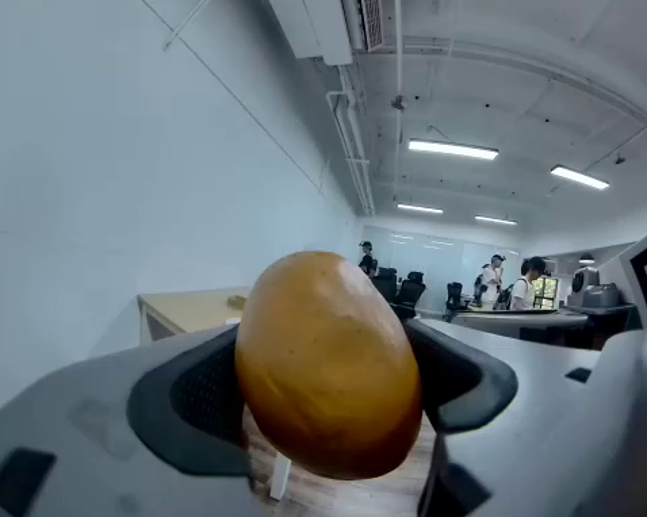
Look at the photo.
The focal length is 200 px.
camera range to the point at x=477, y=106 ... 1848 mm
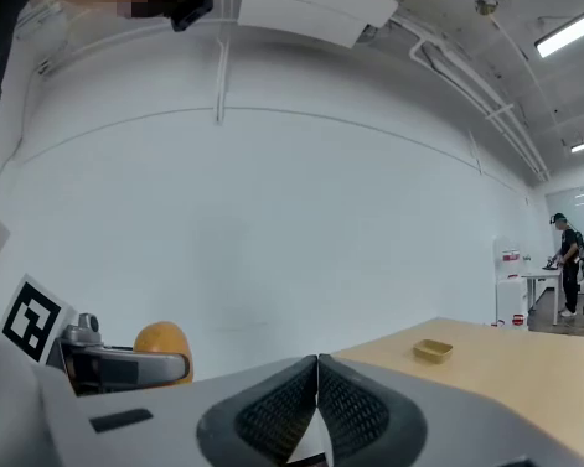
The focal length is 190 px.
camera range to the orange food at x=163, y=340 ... 153 mm
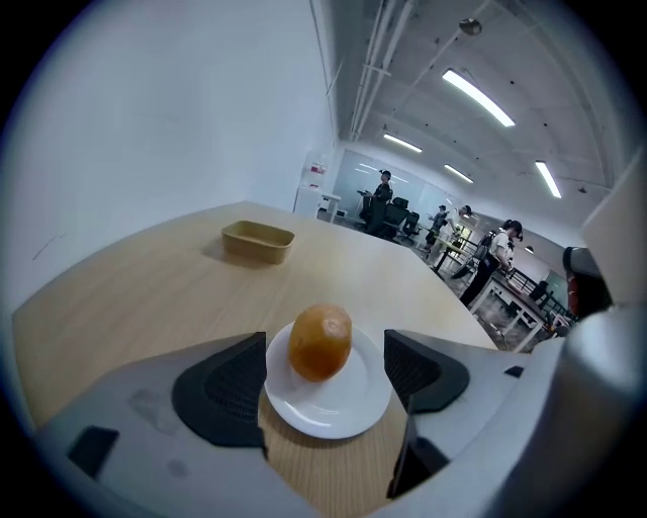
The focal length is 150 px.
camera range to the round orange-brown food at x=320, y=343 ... 128 mm
